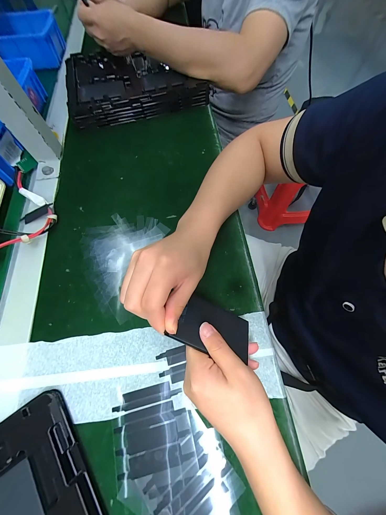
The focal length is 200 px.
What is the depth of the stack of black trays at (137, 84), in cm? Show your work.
Edges: (67, 92), (209, 85)
Real span ≈ 31.1 cm
Span in the image = sqrt((209 - 67)^2 + (92 - 85)^2) = 142 px
Distance from the camera = focal length * real span / span in the image = 200 * 31.1 / 142 = 43.8 cm
